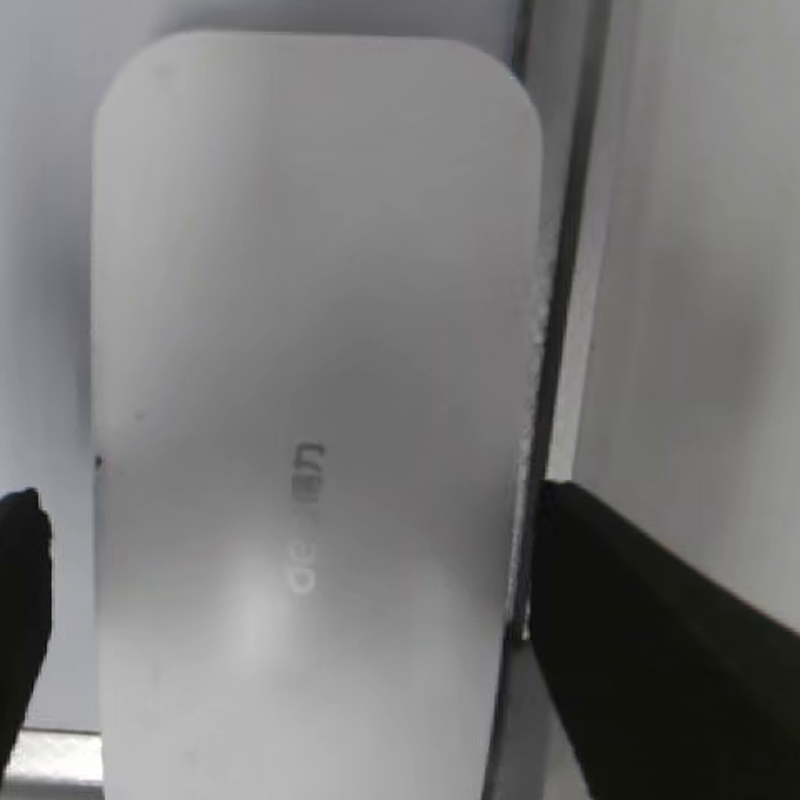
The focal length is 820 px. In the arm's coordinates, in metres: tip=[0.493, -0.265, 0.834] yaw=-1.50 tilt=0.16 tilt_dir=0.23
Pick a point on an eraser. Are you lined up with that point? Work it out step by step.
Eraser: at (315, 432)
Going straight down, the gripper lands at: (287, 540)
Offset right in the picture ≈ 0.004 m
Offset up in the picture ≈ 0.016 m
Picture right, in the arm's axes = (cos(yaw), sin(yaw)) = (cos(-1.50), sin(-1.50)) = (0.071, -0.997)
Picture up, in the arm's axes = (-sin(yaw), cos(yaw)) = (0.997, 0.071)
Move = offset right × picture right + offset up × picture up = 0.004 × (0.071, -0.997) + 0.016 × (0.997, 0.071) = (0.016, -0.003) m
Goal = tip + move = (0.493, -0.265) + (0.016, -0.003) = (0.509, -0.268) m
Length of the move = √(0.016² + (-0.003)²) = 0.016 m
Lined up (within 0.02 m)? 0.016 < 0.02, so yes
